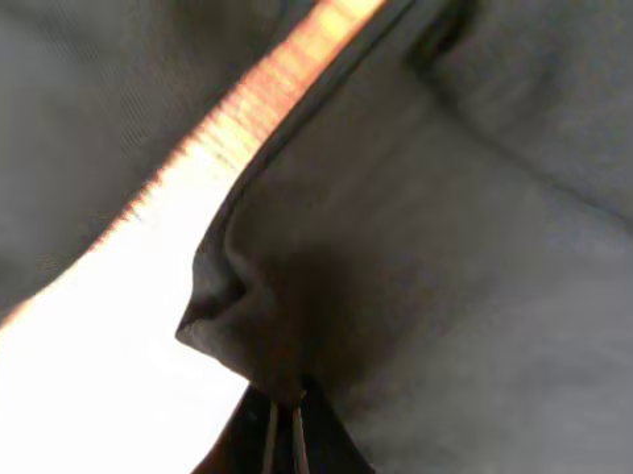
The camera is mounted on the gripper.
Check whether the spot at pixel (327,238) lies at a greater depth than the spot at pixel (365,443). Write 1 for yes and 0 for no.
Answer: 0
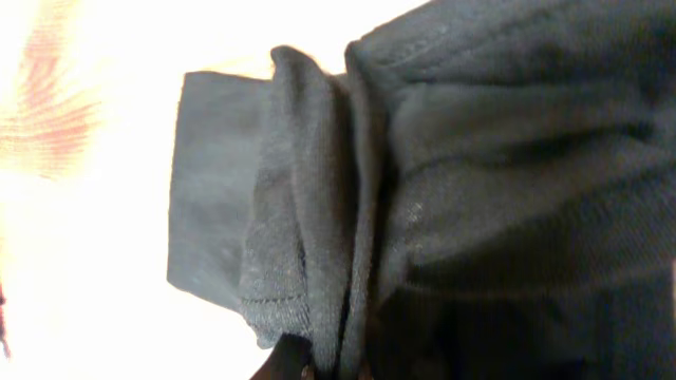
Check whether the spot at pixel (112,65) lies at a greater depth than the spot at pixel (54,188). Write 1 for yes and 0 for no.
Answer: 0
